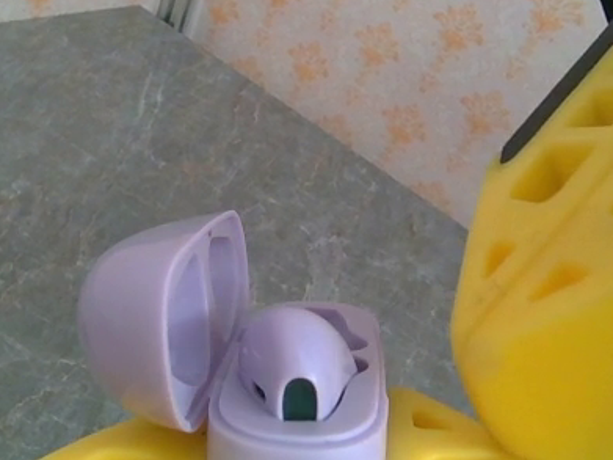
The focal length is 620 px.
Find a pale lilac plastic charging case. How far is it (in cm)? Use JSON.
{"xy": [163, 305], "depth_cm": 6.3}
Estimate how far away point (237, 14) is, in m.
0.78
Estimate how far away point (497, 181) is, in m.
0.09
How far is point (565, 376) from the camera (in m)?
0.06
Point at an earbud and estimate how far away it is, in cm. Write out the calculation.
Position in the image: (295, 361)
Edges: (243, 333), (342, 393)
Size in the image = sqrt((342 - 243)^2 + (393 - 333)^2) = 116 px
Physical size ≈ 1.3 cm
Depth = focal length * physical size / size in the image = 620 * 1.3 / 116 = 6.9 cm
